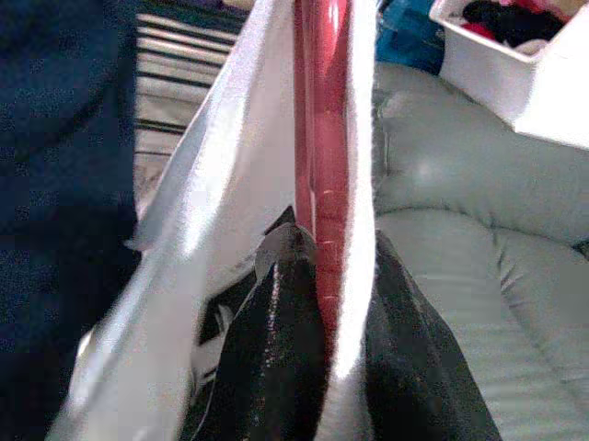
The distance from the camera to the grey sofa at (479, 231) is sixty-three centimetres.
The distance from the camera to the spot at (440, 39) is ninety-one centimetres.
The distance from the camera to the spot at (564, 43) is sixty-two centimetres.
The distance from the camera to the spot at (564, 369) is fifty-one centimetres.
The distance from the camera to the spot at (501, 281) is fifty-eight centimetres.
The distance from the camera to the spot at (534, 426) is forty-three centimetres.
